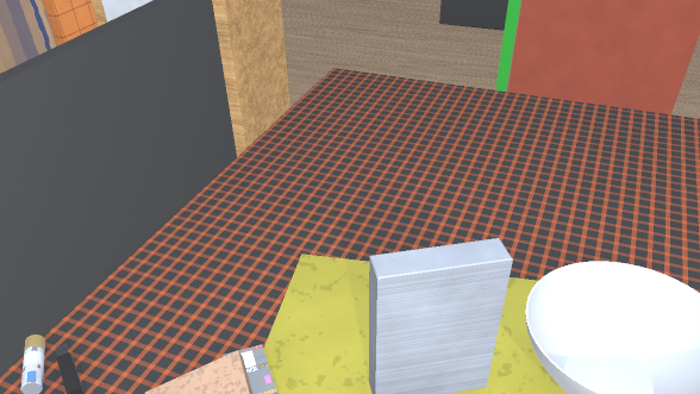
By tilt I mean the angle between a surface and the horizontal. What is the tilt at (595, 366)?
0 deg
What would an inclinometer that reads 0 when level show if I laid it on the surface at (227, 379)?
15 deg
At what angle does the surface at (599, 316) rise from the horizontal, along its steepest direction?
51 deg
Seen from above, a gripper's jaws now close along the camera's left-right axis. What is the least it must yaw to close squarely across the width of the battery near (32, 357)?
19 deg
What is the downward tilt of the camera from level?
34 deg
